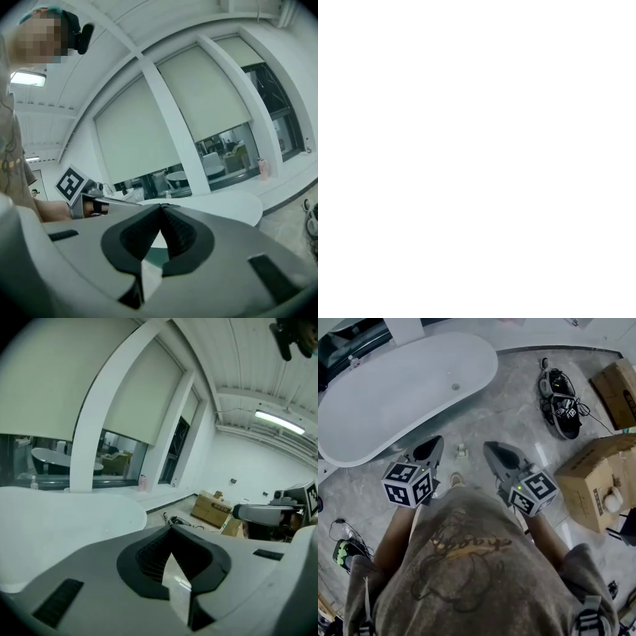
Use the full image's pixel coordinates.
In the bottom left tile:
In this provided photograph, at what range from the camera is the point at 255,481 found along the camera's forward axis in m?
2.082

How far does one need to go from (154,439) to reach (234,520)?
1.691 meters

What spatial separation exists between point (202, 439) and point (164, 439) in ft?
4.483

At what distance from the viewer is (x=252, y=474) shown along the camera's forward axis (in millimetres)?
2140

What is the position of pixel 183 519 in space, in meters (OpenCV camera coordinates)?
(0.432, 0.780, 1.582)

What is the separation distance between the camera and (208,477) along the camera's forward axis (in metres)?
2.979

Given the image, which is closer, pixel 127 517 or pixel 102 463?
pixel 127 517

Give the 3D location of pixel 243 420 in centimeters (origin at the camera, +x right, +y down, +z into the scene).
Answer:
(248.3, -176.3, 189.6)

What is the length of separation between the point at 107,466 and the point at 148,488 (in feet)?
2.234

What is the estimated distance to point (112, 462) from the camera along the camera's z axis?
1.255m

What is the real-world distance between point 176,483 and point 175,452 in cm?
71.0

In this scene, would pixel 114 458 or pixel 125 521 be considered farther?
pixel 114 458

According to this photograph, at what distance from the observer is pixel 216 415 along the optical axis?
2218mm

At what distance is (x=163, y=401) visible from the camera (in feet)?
3.704

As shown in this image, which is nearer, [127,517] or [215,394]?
[127,517]

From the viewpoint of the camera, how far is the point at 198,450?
7.111 feet

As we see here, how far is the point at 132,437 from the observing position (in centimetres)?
108.3

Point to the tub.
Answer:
(54,524)
